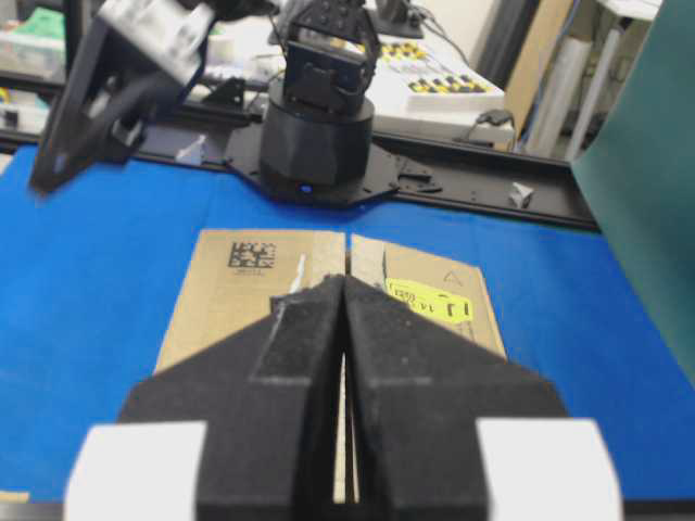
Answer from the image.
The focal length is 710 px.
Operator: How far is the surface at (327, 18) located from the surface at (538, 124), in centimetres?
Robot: My estimate is 229.7cm.
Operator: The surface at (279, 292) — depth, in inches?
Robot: Depth: 17.8in.
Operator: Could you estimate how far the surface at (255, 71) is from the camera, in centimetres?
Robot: Its depth is about 119.9cm.
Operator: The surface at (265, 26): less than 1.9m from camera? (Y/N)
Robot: Y
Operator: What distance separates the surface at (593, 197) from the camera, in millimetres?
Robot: That's 906mm.
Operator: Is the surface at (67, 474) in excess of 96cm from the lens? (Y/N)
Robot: N
